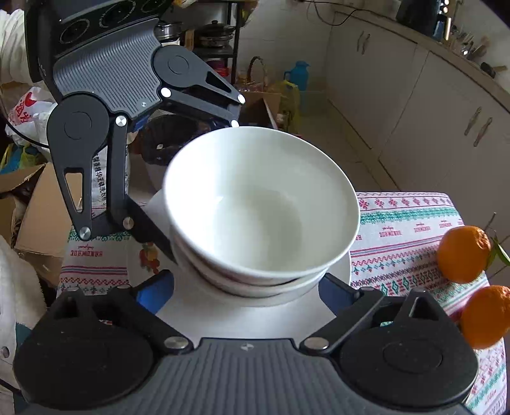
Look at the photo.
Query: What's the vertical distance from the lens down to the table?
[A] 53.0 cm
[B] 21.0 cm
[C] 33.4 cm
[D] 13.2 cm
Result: B
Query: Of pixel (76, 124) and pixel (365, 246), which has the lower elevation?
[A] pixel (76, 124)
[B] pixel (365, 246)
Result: B
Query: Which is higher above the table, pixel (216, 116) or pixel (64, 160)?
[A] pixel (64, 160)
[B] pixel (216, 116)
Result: A
